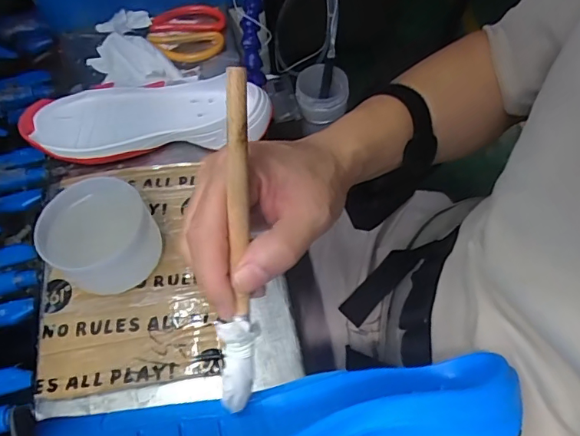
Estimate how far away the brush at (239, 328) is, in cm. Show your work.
Opposite edges: (237, 66), (237, 412)
Actual size across the line of sight: about 17.5 cm
Size in pixels = 412 - 66 = 346 px
Focal length: about 470 px
Depth = focal length * actual size / size in pixels = 470 * 17.5 / 346 = 23.8 cm
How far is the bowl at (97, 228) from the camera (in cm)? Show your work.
Opposite edges: (33, 235), (161, 235)
Actual size across the line of sight: about 11.7 cm
Size in pixels = 161 - 33 = 128 px
Depth = focal length * actual size / size in pixels = 470 * 11.7 / 128 = 43.0 cm
